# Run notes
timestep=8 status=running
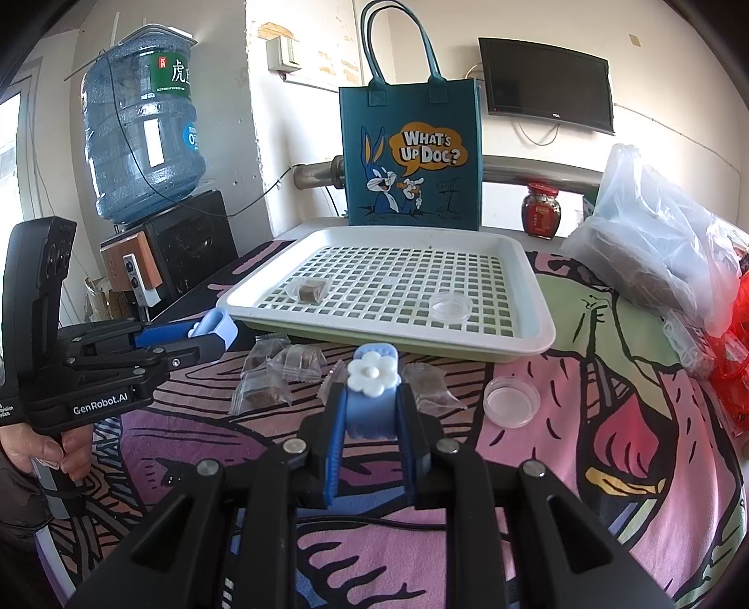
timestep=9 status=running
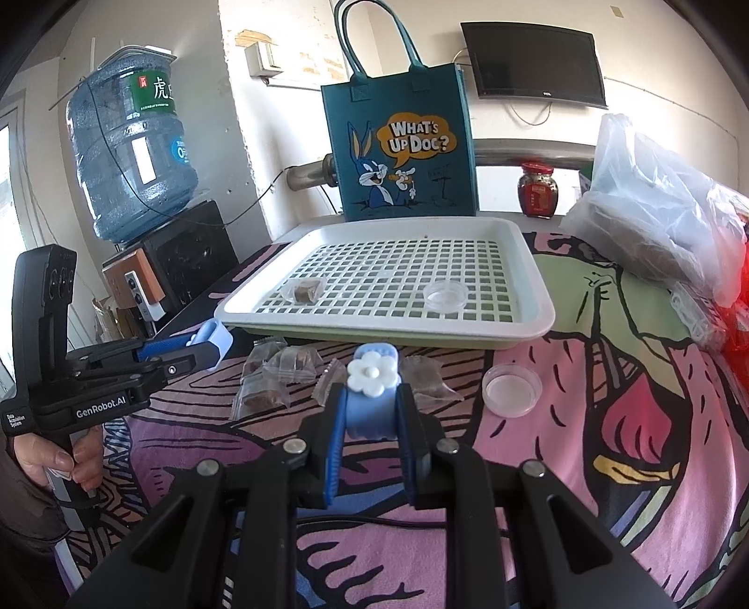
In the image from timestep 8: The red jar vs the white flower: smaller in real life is the white flower.
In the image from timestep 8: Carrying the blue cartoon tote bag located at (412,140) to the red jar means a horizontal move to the right in the frame.
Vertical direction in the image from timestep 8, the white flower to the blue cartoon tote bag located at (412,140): up.
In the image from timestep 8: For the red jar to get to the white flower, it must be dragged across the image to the left.
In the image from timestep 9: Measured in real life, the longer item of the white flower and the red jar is the red jar.
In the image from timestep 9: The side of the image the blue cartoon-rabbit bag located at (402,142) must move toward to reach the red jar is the right.
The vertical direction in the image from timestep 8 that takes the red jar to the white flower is down.
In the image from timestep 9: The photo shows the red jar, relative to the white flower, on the right.
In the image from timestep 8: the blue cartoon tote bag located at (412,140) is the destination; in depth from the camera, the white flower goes farther
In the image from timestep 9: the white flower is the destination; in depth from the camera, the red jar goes closer
